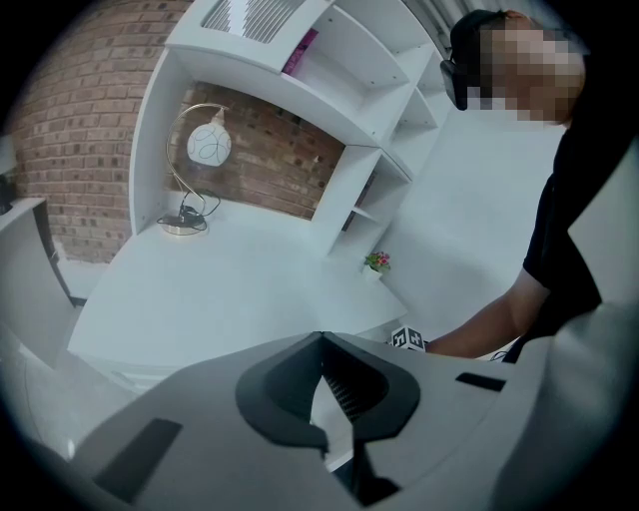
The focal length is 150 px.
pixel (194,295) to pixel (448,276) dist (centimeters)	97.0
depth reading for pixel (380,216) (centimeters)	76.0
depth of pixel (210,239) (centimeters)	44.3
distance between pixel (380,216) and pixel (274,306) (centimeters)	69.1
